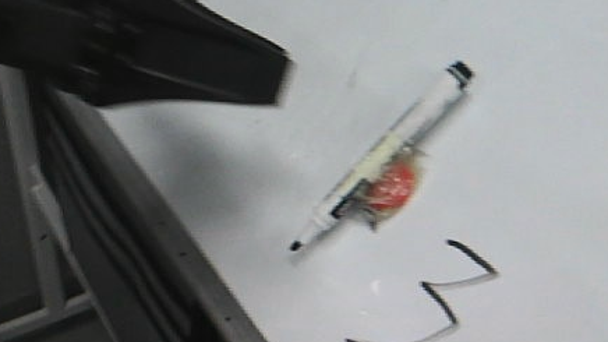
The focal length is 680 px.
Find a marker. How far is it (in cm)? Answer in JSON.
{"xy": [446, 92], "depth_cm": 37.3}
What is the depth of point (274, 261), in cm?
41.3
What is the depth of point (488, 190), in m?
0.361
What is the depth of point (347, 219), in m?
0.398
